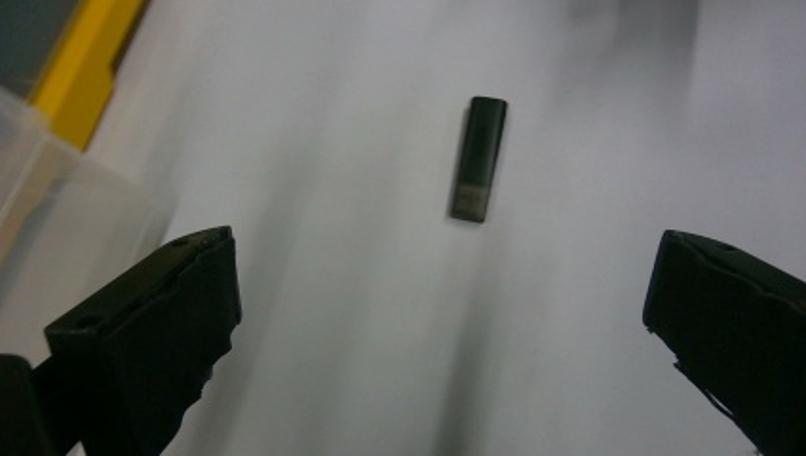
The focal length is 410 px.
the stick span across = 0.7 in
